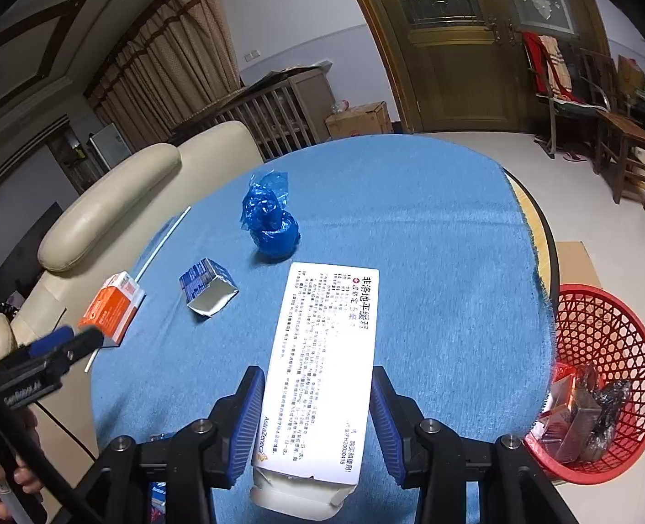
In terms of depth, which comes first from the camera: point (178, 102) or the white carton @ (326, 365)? The white carton @ (326, 365)
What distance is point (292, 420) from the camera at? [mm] 99 mm
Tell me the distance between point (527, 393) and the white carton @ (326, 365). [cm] 17.5 cm
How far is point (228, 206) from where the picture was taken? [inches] 25.6 in
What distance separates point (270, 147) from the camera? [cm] 227.0 cm
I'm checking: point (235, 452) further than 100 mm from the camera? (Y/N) N
